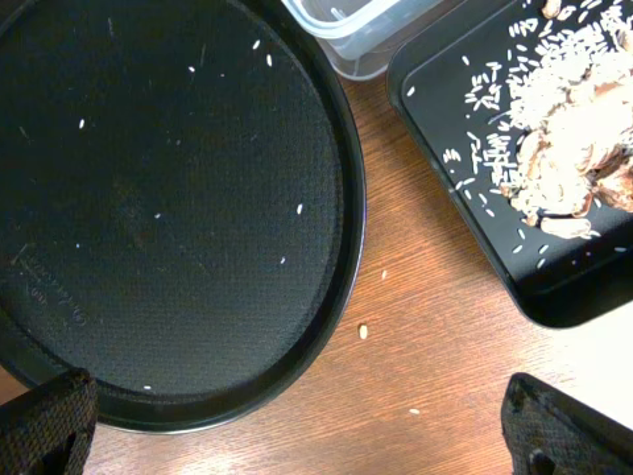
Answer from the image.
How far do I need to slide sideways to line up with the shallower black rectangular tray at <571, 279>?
0.173 m to the right.
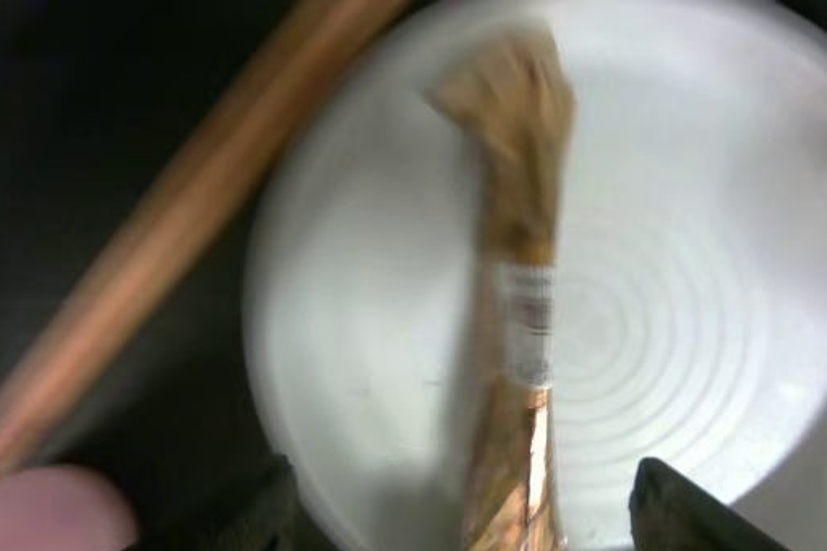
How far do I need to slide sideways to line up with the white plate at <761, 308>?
0.086 m to the right.
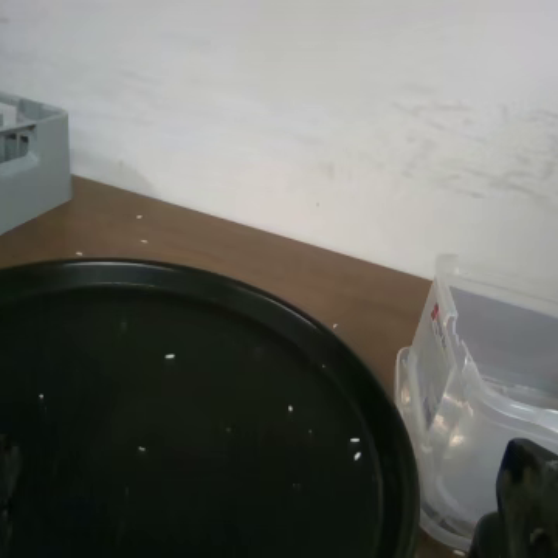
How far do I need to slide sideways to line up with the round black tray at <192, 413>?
0.043 m to the left.
